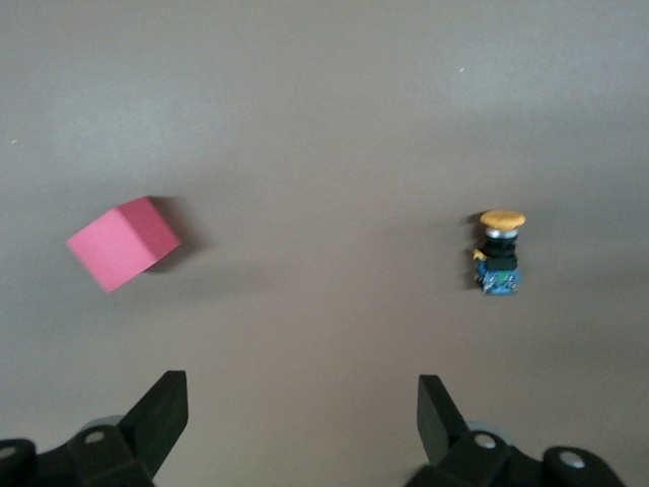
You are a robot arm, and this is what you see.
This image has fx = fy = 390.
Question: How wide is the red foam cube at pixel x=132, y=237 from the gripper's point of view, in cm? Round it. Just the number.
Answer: 6

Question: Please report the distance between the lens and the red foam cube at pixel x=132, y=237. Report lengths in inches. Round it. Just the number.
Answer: 13

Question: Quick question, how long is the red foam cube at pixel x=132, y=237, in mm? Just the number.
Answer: 83

